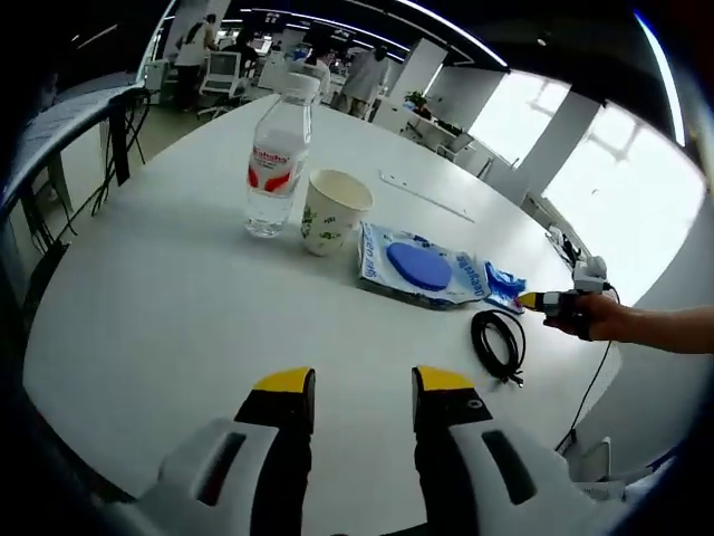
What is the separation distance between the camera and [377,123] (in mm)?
2763

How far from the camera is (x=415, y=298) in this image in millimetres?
290

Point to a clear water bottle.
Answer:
(277, 156)

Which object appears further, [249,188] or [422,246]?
[422,246]

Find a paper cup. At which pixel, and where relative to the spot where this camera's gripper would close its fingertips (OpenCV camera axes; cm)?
(335, 211), offset (-2.5, -10.2, 9.4)

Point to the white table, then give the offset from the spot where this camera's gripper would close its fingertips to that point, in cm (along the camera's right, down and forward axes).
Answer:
(167, 302), offset (-17.4, -1.8, 3.2)

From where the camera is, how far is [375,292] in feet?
0.891

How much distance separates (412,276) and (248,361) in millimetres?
214

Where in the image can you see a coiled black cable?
(499,344)

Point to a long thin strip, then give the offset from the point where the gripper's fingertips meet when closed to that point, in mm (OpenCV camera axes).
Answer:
[423, 197], offset (144, -214, 408)

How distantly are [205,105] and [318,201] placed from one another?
11.078ft

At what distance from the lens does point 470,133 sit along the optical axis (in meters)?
3.761

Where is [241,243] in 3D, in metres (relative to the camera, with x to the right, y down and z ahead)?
(-0.135, -0.024, 0.234)

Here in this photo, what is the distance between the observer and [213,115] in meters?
2.024

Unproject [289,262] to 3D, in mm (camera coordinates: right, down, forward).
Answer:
(-81, -3, 247)

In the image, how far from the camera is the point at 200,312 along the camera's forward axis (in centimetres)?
16.8

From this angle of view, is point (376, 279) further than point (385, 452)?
Yes

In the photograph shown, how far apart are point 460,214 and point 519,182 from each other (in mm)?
1467

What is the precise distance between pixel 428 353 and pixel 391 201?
0.298m

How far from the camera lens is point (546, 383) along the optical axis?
0.286 meters

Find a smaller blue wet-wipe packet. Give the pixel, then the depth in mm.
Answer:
[502, 285], 383 mm

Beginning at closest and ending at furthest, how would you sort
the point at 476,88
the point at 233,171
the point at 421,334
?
the point at 421,334
the point at 233,171
the point at 476,88

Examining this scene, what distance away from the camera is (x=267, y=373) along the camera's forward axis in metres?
0.164
